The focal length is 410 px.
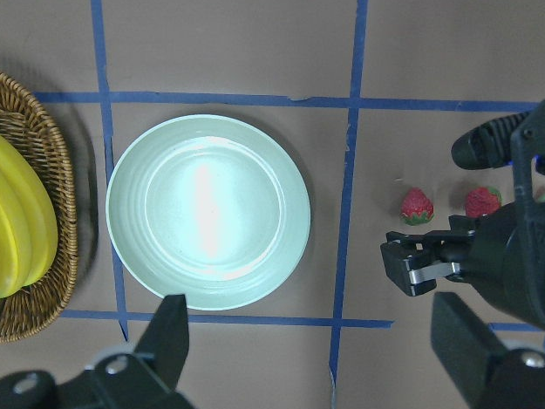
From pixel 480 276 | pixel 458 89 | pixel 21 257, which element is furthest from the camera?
pixel 458 89

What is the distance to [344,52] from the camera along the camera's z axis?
0.372 m

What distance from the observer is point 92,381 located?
95mm

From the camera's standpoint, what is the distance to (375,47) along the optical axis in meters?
0.370

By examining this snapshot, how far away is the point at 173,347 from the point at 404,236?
0.239 metres

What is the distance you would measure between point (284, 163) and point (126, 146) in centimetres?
15.6

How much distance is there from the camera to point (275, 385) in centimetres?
47.3

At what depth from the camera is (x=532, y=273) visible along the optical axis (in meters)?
0.199

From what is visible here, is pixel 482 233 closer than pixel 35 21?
Yes

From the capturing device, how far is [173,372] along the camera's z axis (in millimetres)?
126

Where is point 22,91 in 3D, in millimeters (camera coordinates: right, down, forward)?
(-218, -99, 357)

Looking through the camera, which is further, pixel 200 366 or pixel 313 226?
pixel 200 366

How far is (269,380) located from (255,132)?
11.33 inches

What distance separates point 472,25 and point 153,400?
40.1cm

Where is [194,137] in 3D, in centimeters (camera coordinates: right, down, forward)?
(-7.3, -6.3, 38.5)

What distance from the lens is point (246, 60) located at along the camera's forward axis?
37.6cm

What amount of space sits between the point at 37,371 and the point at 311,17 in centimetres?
35.0

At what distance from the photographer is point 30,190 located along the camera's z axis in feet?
1.197

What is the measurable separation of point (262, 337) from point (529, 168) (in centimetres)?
33.5

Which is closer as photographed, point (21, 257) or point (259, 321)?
point (21, 257)

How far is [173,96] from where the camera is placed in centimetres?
38.7

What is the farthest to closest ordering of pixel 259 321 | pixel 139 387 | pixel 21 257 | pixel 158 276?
1. pixel 259 321
2. pixel 158 276
3. pixel 21 257
4. pixel 139 387

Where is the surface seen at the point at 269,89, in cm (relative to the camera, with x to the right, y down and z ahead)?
(-0.2, -10.8, 38.3)
